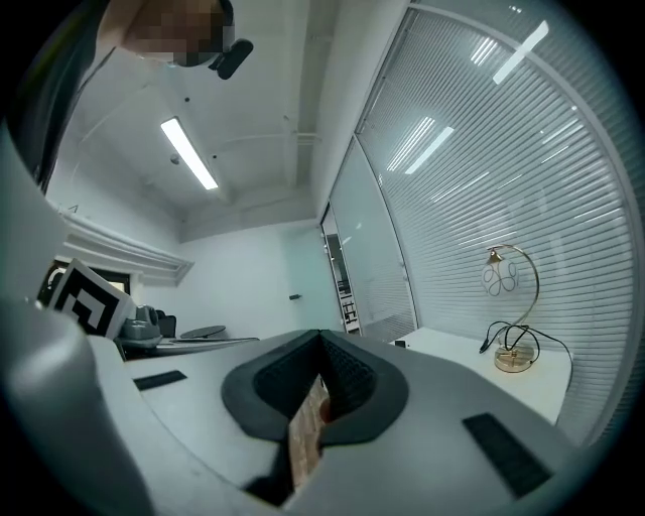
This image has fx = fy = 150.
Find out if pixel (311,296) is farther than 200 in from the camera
No.
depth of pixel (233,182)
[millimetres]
About 2784 mm.
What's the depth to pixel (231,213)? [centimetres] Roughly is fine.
About 301 cm.
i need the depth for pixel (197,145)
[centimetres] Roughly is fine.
About 155 cm.
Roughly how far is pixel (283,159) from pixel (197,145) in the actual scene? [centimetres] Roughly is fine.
About 153 cm.
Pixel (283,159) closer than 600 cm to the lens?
Yes.
